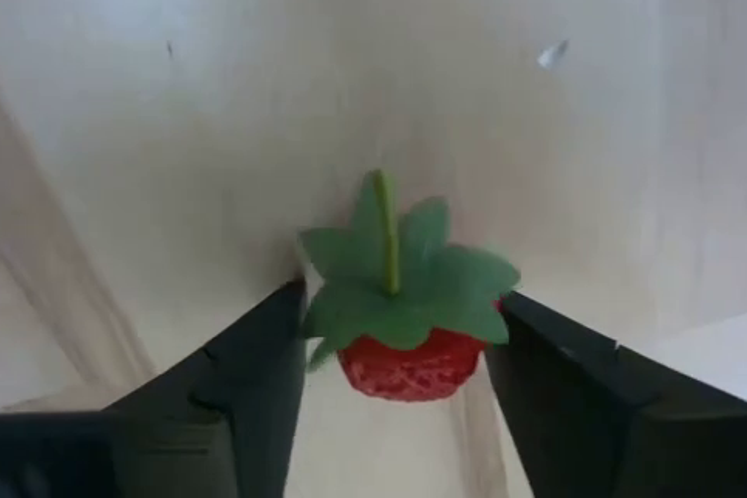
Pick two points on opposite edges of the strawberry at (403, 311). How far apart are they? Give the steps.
Actual size ≈ 4.2 cm
Opposite edges: (315, 227), (471, 376)
Size in pixels = sqrt((471 - 315)^2 + (376 - 227)^2) = 216 px
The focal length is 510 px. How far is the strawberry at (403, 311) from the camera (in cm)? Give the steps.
Distance from the camera = focal length * actual size / size in pixels = 510 * 4.2 / 216 = 9.9 cm
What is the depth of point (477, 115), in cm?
9.9
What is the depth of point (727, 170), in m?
0.11
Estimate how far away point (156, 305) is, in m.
0.11
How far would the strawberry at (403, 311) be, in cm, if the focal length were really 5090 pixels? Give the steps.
Distance from the camera = focal length * actual size / size in pixels = 5090 * 4.2 / 216 = 99.0 cm
